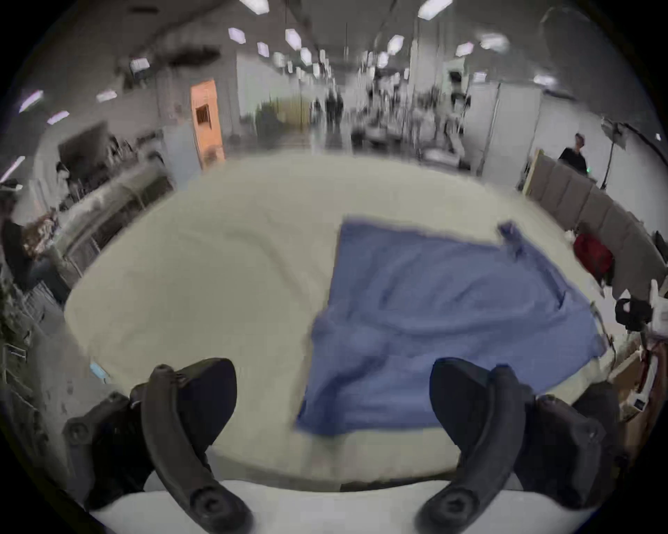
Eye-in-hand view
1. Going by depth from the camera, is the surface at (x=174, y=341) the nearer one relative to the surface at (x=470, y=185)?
Yes.
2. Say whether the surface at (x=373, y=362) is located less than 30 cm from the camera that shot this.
Yes.
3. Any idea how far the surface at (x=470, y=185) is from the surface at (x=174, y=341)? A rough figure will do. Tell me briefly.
Around 120 cm, point to point.
